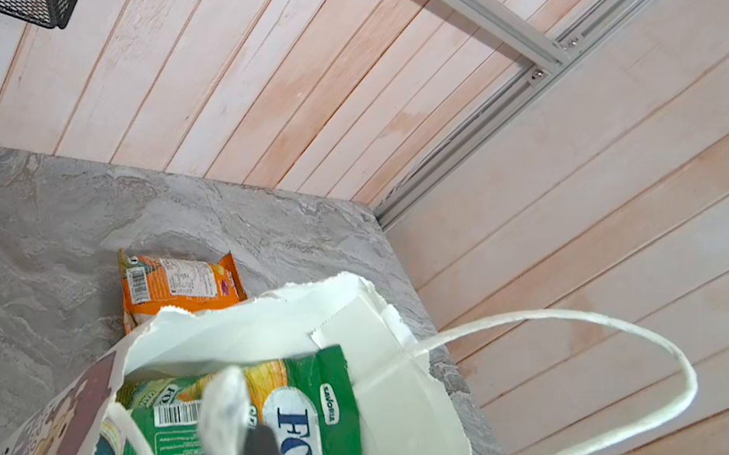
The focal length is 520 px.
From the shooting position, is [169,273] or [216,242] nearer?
[169,273]

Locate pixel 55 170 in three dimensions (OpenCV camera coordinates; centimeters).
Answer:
(-33.5, -5.5, 50.9)

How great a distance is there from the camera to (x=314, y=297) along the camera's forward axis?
0.293m

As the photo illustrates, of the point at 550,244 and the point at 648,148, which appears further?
the point at 550,244

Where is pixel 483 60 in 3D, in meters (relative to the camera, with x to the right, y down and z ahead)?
(0.164, -0.229, 0.793)

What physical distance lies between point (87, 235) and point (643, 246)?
0.705 meters

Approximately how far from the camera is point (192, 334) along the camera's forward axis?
0.253 metres

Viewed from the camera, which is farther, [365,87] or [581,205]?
[581,205]

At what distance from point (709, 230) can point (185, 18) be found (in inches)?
26.75

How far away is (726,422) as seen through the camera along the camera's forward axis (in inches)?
29.96

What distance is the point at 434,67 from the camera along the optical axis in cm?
75.1

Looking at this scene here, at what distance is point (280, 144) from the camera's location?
2.356ft

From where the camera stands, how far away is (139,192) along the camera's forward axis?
578 millimetres

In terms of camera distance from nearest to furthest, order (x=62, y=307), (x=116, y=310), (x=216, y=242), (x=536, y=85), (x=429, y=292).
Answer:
(x=62, y=307)
(x=116, y=310)
(x=216, y=242)
(x=536, y=85)
(x=429, y=292)

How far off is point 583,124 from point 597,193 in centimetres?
9.4

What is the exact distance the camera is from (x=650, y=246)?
31.32 inches

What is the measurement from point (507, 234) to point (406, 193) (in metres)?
0.173

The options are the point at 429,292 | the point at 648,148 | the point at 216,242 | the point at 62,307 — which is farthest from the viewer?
the point at 429,292

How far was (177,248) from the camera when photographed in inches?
22.71

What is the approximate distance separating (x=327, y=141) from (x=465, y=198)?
27.6 centimetres

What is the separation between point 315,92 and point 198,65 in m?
0.177

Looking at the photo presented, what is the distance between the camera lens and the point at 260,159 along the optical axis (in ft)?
2.360

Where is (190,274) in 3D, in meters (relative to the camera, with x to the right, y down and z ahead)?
(-0.182, 0.046, 0.524)
